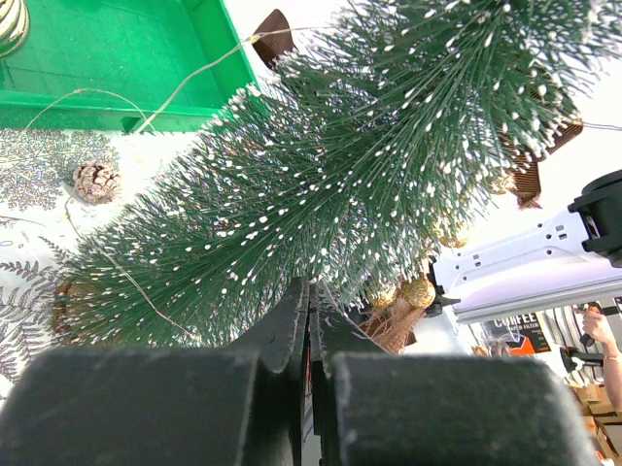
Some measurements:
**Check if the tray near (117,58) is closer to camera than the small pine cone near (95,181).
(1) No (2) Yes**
1

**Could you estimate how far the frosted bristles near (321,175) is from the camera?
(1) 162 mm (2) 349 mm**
1

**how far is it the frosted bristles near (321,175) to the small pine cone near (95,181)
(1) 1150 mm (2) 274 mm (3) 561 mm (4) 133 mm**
2

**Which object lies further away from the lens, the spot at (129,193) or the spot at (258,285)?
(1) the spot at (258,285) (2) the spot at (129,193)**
2

